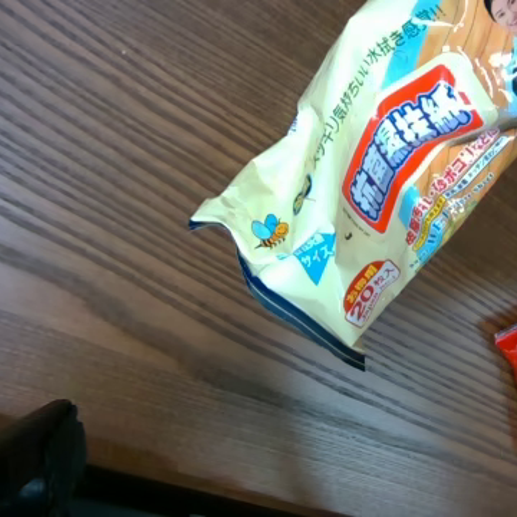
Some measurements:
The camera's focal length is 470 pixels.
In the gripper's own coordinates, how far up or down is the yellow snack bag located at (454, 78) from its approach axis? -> 5.4 centimeters up
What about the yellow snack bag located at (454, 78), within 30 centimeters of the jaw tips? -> yes
